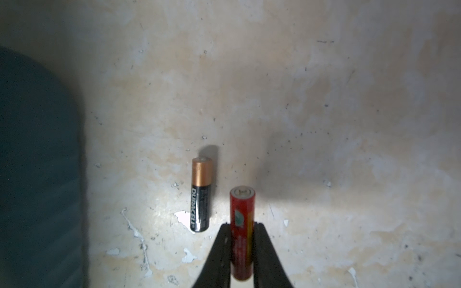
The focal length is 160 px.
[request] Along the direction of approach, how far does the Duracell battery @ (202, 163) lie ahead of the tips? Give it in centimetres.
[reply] 2.8 cm
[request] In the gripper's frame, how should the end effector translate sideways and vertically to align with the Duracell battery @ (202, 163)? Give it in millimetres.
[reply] left 26 mm, up 28 mm
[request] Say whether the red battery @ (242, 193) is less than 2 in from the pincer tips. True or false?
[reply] true
